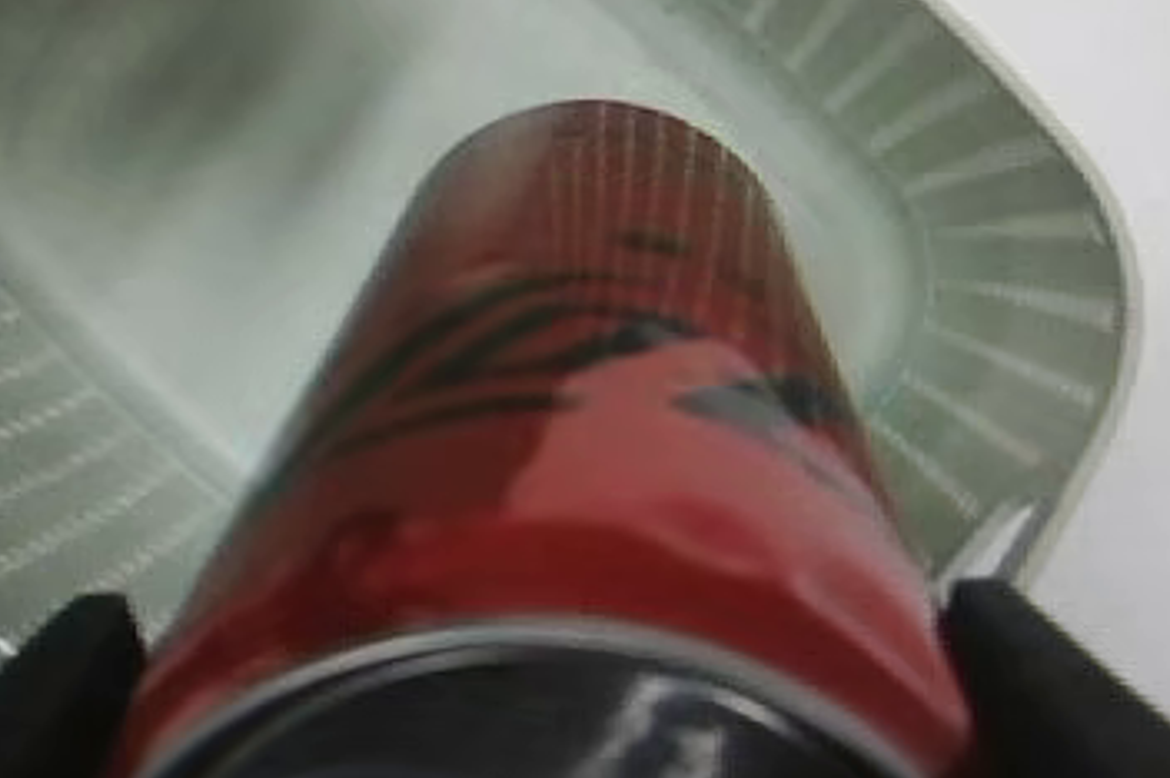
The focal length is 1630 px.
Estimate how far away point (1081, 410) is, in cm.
24.4
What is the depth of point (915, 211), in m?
0.319
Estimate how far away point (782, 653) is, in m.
0.088
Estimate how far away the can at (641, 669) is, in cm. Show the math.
True size ≈ 4.7 cm
Edge pixels: (151, 669), (945, 669)
Size in pixels = 945 - 151 = 794 px
Depth = focal length * true size / size in pixels = 1630 * 4.7 / 794 = 9.6 cm
